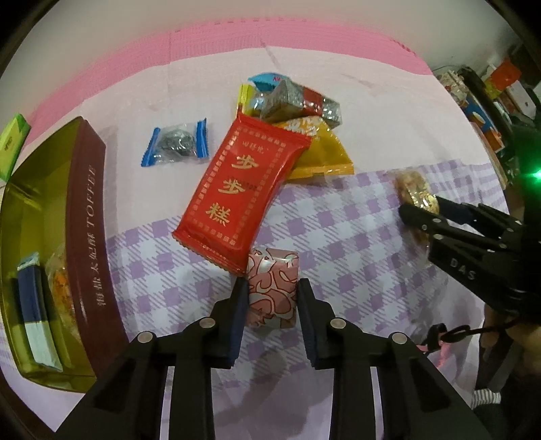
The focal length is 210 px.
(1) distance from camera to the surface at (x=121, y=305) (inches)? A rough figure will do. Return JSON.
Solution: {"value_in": 5}
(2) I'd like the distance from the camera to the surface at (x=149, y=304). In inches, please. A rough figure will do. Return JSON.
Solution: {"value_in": 5}
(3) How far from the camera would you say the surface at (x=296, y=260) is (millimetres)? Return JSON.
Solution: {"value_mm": 115}
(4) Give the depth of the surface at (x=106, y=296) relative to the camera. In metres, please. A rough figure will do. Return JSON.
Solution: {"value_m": 0.11}
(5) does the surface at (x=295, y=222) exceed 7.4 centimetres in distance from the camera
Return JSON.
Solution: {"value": true}
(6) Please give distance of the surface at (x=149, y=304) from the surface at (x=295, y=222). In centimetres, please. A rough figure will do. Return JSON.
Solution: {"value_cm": 13}
